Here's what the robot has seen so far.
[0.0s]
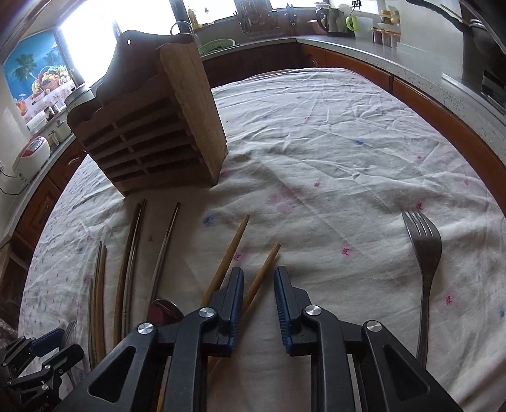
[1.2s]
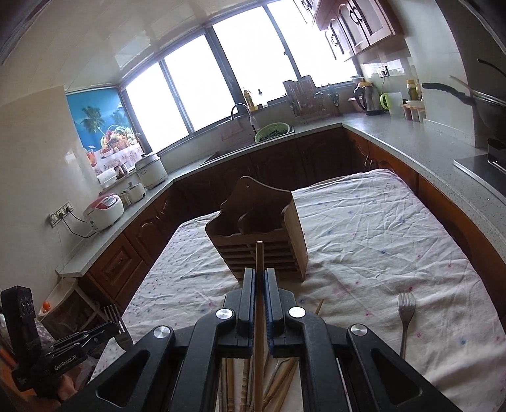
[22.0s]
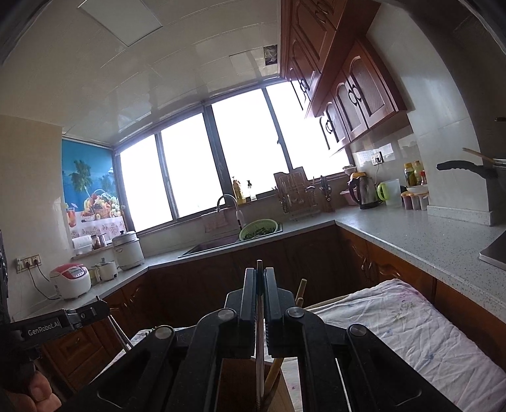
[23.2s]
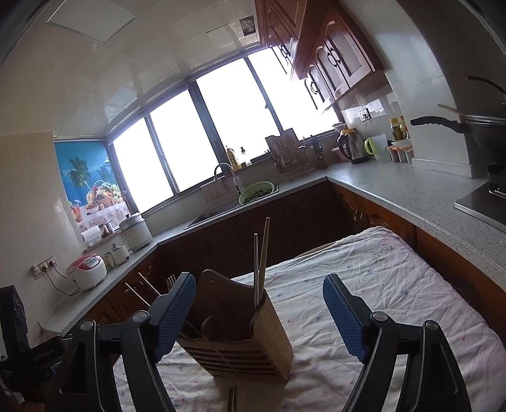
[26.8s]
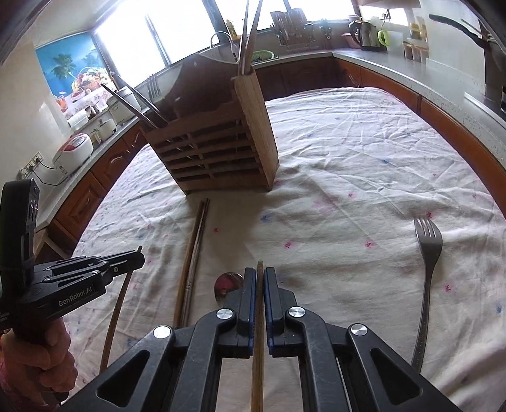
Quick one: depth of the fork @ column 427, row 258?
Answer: 11.6 cm
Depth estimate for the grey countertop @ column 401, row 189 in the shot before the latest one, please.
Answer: 54.9 cm
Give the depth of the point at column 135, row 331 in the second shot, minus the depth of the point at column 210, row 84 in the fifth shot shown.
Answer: 12.4 cm
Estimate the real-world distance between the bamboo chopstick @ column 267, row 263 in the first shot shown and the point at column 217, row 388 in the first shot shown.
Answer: 8.9 cm
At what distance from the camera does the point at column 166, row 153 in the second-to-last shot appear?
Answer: 217.4 cm
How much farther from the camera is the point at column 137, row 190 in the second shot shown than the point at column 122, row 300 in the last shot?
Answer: 130.4 cm
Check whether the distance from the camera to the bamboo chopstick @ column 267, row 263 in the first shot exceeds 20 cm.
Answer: No
